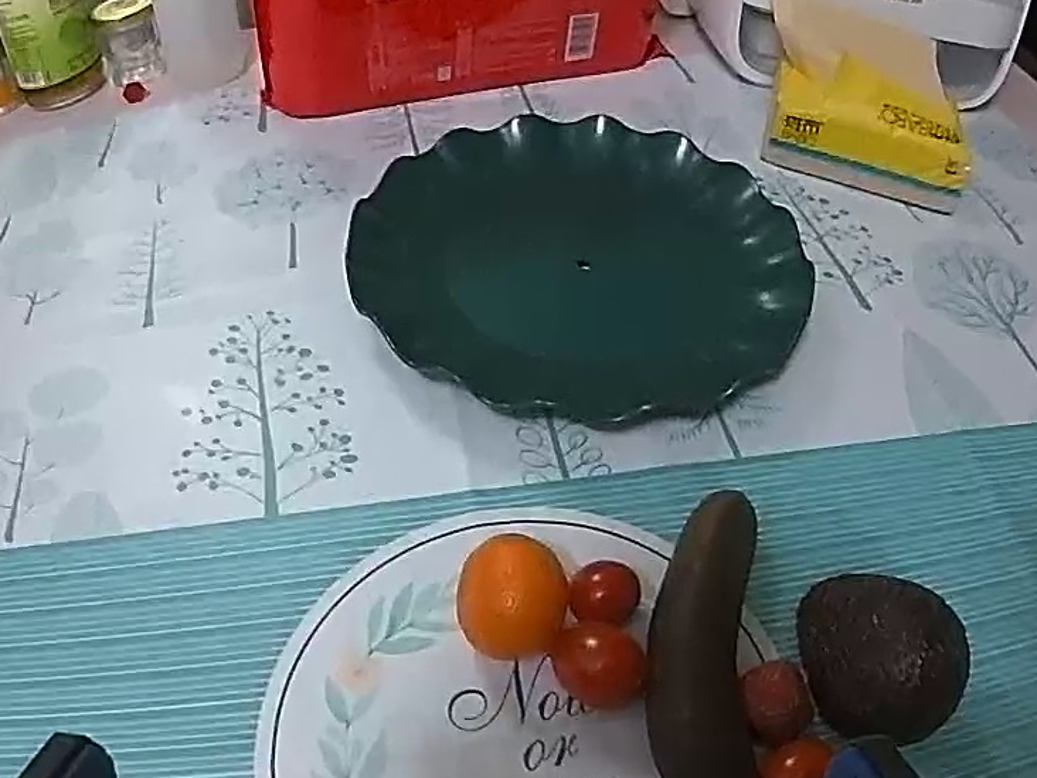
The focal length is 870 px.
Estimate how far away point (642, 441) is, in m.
0.385
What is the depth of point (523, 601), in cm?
30.0
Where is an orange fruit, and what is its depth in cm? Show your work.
Location: (516, 580)
Edge pixels: (512, 533), (512, 659)
Size in pixels = 659 - 533 = 126 px
Actual size ~ 4.5 cm
Depth = focal length * actual size / size in pixels = 870 * 4.5 / 126 = 31.1 cm
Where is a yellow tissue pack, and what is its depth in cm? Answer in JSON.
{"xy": [862, 112], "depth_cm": 46.1}
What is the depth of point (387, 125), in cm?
54.1
